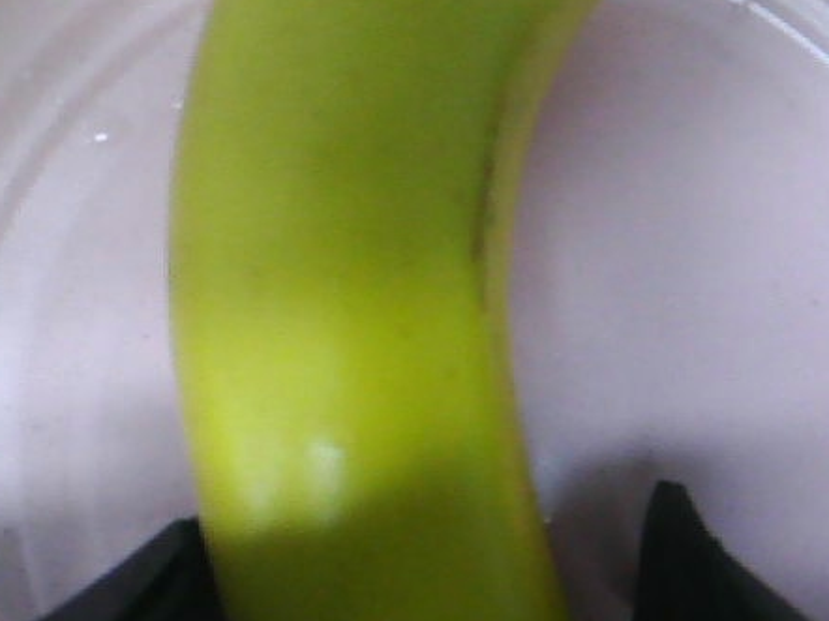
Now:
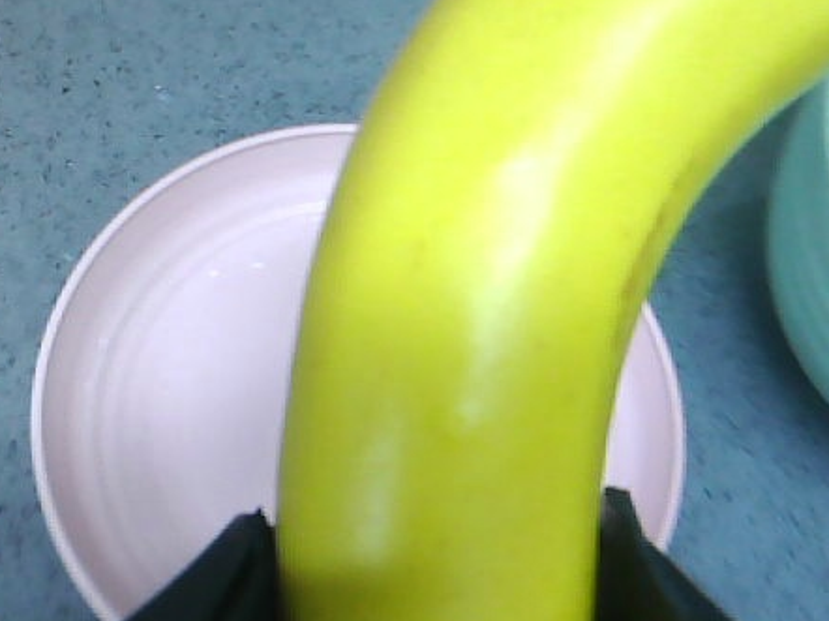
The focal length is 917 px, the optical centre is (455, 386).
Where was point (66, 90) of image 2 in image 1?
out of view
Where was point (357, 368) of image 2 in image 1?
moved
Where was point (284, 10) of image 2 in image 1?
out of view
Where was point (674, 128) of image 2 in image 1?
moved
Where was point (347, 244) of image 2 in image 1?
moved
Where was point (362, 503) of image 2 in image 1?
moved
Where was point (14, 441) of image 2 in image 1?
out of view
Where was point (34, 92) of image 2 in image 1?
out of view
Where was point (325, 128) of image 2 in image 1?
out of view
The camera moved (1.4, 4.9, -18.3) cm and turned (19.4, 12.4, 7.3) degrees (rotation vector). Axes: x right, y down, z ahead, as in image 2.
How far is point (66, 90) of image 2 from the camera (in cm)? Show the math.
In image 1: out of view, so can't triangulate
Depth by eye ≈ 32.6 cm
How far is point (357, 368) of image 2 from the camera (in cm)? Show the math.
In image 1: it moved, so can't triangulate
Depth by eye ≈ 9.8 cm
